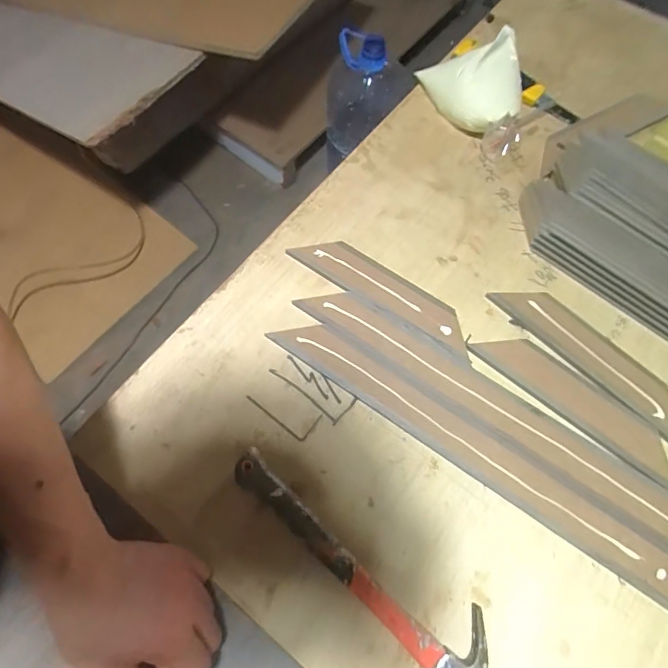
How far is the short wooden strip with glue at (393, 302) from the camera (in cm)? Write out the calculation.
Endpoints: (288, 249), (468, 358)
True size ~ 22.4 cm
Apparent size = sqrt((468 - 288)**2 + (358 - 249)**2) = 210 px
Focal length ~ 460 px
Depth = focal length * true size / apparent size = 460 * 22.4 / 210 = 49.1 cm
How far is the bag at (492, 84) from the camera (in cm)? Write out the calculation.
Endpoints: (452, 58), (505, 155)
True size ~ 13.7 cm
Apparent size = sqrt((505 - 452)**2 + (155 - 58)**2) = 111 px
Depth = focal length * true size / apparent size = 460 * 13.7 / 111 = 56.8 cm
